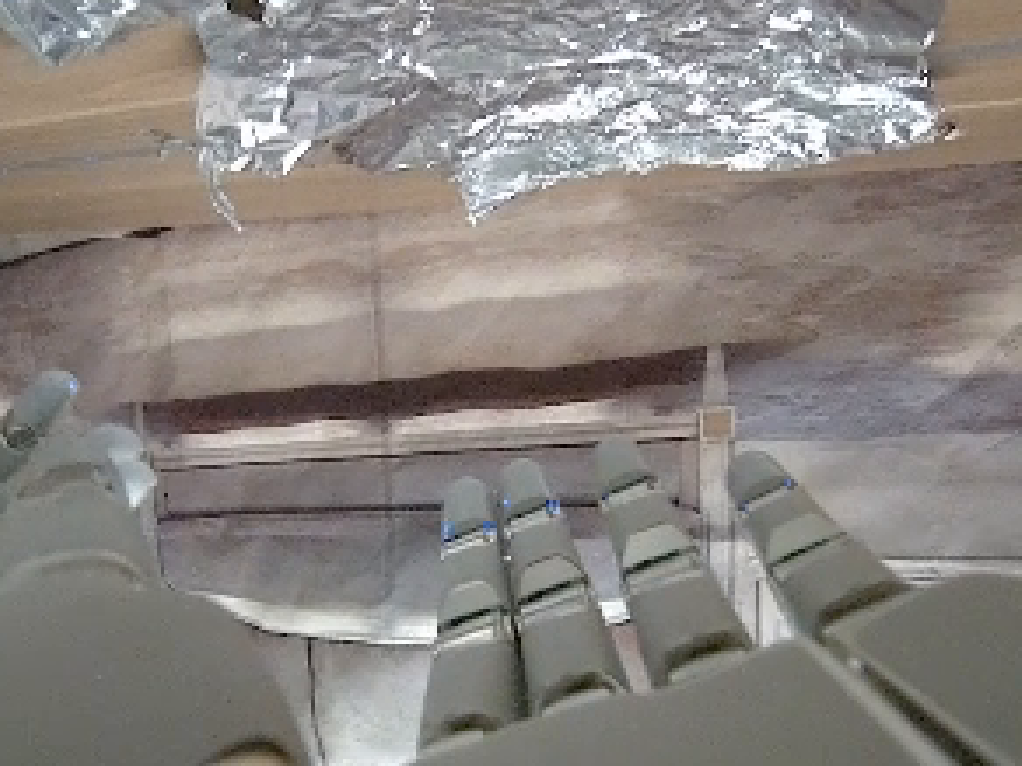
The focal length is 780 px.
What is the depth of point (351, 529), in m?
0.786
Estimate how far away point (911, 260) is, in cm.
59.6
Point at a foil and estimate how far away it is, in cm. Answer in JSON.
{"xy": [530, 19], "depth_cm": 31.0}
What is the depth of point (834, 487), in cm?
61.6
